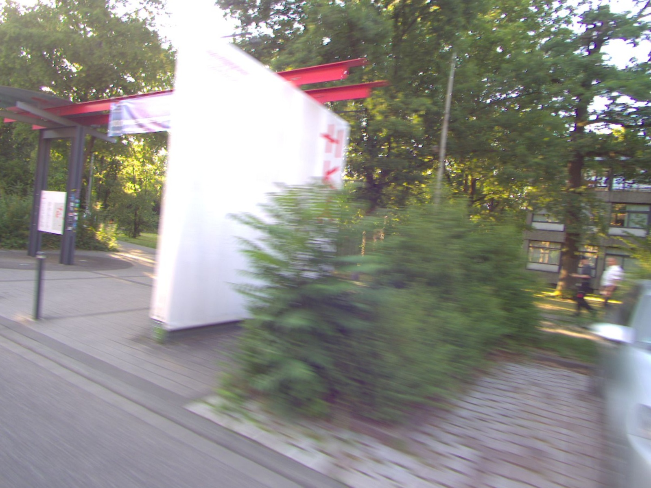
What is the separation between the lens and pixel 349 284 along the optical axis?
10.9 ft

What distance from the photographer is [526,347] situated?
6268 millimetres

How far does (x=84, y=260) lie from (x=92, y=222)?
4371mm

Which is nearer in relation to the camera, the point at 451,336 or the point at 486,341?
the point at 451,336

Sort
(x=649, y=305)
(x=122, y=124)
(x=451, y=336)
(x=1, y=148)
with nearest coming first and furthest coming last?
(x=649, y=305), (x=451, y=336), (x=122, y=124), (x=1, y=148)

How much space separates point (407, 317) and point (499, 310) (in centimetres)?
258

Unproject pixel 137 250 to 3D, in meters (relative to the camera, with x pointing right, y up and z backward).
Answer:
(-9.49, -0.32, -20.36)

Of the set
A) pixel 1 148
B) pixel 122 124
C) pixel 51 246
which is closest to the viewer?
pixel 122 124

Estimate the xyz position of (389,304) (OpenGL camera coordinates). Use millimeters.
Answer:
(628, -574, -3913)

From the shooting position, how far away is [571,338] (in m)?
7.09

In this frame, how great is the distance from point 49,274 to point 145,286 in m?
2.48

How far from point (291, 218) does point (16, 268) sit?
31.7ft

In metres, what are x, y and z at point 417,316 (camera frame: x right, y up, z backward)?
(1.03, -0.79, -4.47)

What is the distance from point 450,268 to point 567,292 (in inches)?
667

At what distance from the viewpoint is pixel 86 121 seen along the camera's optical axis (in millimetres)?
12125

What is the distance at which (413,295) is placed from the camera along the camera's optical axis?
5.36m

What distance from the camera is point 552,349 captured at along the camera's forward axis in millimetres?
6535

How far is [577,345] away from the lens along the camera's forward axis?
21.4 feet

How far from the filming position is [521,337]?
20.7 ft

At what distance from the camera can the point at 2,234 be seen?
559 inches

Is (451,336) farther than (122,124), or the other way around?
(122,124)

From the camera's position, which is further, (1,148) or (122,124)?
(1,148)

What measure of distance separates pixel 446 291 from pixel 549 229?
1463 inches
